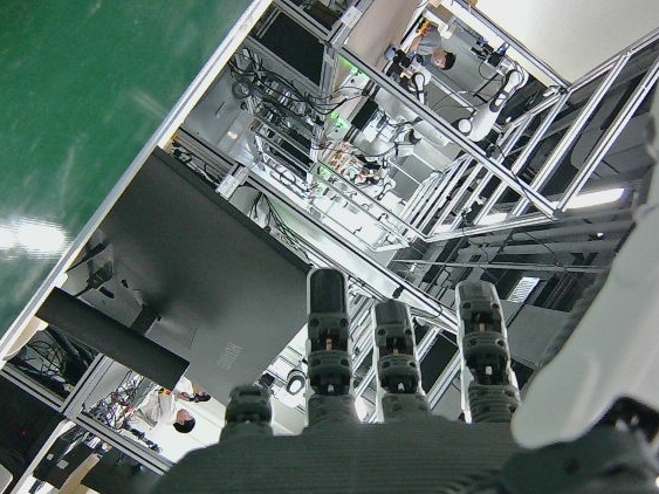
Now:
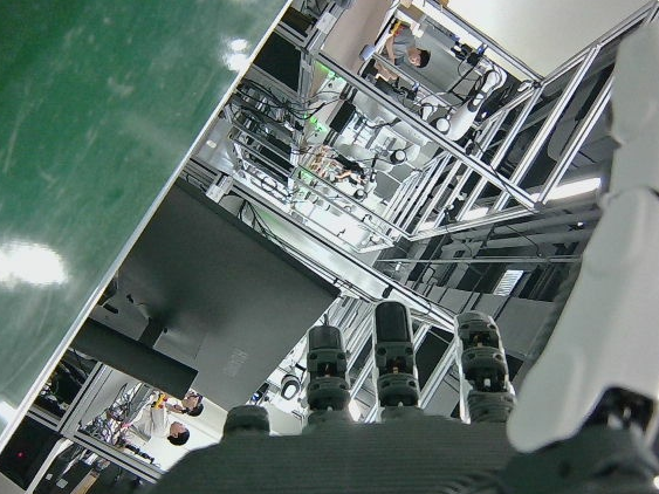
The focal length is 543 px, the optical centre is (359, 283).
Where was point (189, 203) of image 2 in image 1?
[180, 184]
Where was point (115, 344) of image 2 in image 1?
[106, 329]
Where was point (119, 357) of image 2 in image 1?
[109, 342]
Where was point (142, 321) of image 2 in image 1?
[135, 307]
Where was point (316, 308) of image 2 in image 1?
hidden
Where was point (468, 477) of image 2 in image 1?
on the gripper
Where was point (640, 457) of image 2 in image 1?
on the gripper
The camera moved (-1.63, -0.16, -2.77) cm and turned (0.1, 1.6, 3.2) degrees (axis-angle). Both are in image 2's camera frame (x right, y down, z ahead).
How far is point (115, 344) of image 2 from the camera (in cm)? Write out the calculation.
Match in image 1: (106, 329)
Lens distortion: small
With the camera's turn undone = (106, 329) rotated by (-0.1, -1.6, -3.2) degrees = (90, 345)
Parallax in x = 90 - 115 = -25 px
Pixels from centre = 90 - 359 = -269 px
Depth = (focal length * move right - pixels from centre * move ahead) / parallax = (543 * (-1.63) - (-269) * (-2.77)) / (-25) = (-885.09 - 745.13) / (-25) = -1630.22 / (-25) = 65.2 cm
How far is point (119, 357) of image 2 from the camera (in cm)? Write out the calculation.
Match in image 1: (109, 342)
Lens distortion: small
With the camera's turn undone = (109, 342) rotated by (-0.1, -1.6, -3.2) degrees = (94, 358)
Parallax in x = 94 - 119 = -25 px
Pixels from centre = 94 - 359 = -265 px
Depth = (focal length * move right - pixels from centre * move ahead) / parallax = (543 * (-1.63) - (-265) * (-2.77)) / (-25) = (-885.09 - 734.05) / (-25) = -1619.14 / (-25) = 64.8 cm
